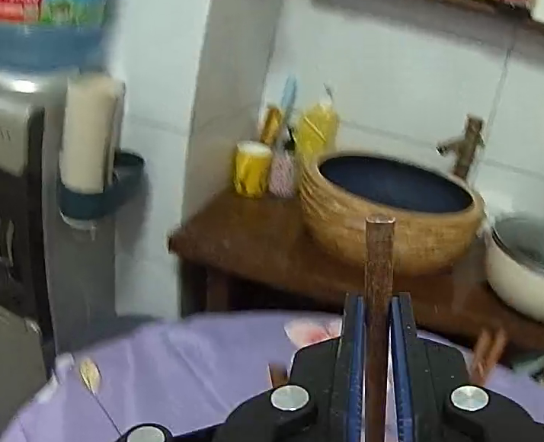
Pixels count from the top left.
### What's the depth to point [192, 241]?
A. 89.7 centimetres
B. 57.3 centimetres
A

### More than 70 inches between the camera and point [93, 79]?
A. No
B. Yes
A

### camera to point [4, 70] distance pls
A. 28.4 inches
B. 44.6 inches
A

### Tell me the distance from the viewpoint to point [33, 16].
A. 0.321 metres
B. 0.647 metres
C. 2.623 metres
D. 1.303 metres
B

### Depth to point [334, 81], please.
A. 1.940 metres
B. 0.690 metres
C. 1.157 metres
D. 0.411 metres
C

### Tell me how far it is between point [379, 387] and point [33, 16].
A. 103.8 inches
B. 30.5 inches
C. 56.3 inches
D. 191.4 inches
B

